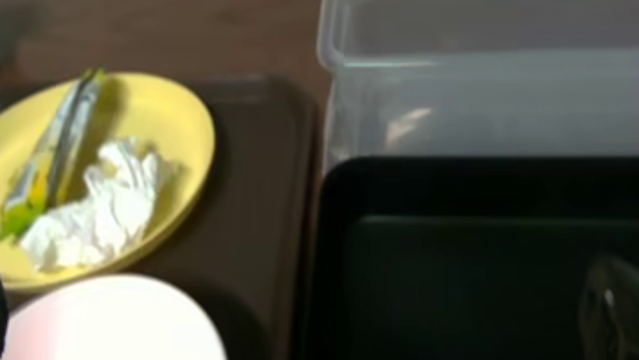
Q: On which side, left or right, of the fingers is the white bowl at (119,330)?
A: left
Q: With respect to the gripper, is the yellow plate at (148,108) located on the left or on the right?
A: left
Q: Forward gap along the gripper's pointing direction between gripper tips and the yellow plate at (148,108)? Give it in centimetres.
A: around 31.5 centimetres
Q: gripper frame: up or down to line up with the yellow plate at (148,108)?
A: down
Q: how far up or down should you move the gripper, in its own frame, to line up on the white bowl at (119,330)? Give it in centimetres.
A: 14.3 centimetres down
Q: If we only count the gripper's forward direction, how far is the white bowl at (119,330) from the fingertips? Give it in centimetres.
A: around 13.1 centimetres
